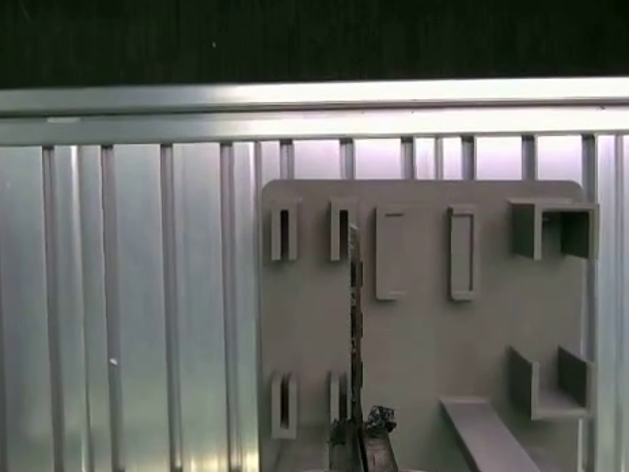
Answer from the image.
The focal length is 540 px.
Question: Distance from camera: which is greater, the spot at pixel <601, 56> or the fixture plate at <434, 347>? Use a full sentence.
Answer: Comparing how far the spot at pixel <601, 56> and the fixture plate at <434, 347> are from the camera, the farther is the spot at pixel <601, 56>.

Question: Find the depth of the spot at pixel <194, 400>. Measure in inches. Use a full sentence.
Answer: The range from the camera to the spot at pixel <194, 400> is 14.3 in.

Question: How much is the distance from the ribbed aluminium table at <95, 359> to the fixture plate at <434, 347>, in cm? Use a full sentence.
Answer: Measured point to point, the ribbed aluminium table at <95, 359> and the fixture plate at <434, 347> are 22.5 cm apart.

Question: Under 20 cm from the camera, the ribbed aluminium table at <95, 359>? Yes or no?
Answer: no

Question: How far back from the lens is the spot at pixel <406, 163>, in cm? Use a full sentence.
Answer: Measured from the camera, the spot at pixel <406, 163> is 35.3 cm away.

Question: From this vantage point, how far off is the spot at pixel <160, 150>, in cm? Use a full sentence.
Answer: Seen from the camera, the spot at pixel <160, 150> lies at a depth of 35.6 cm.

